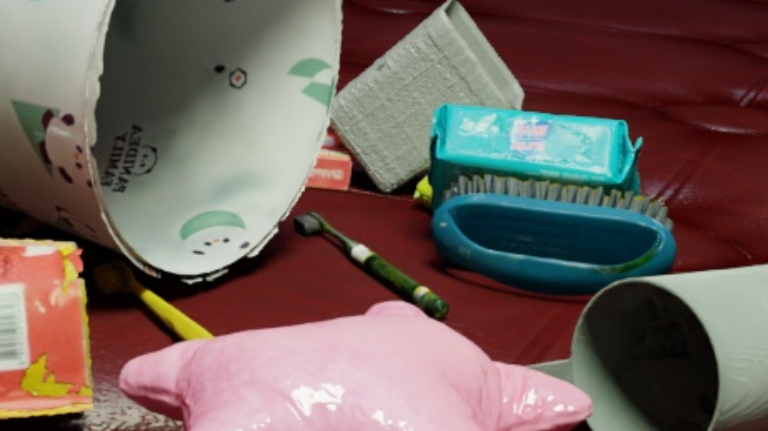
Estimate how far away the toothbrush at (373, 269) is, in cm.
92.5
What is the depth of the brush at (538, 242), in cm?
91.0
